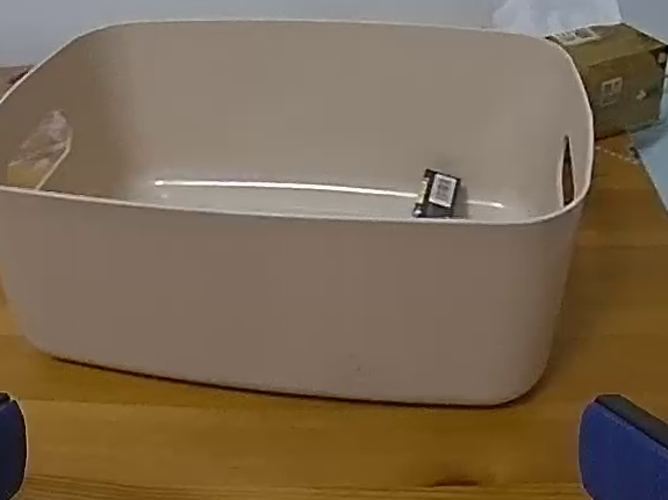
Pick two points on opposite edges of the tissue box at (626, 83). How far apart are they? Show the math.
True size: about 8.2 cm
Opposite edges: (600, 25), (645, 124)
Size in the image = sqrt((645 - 600)^2 + (124 - 25)^2) = 109 px
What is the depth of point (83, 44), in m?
0.514
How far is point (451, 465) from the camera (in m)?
0.378
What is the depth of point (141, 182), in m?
0.577
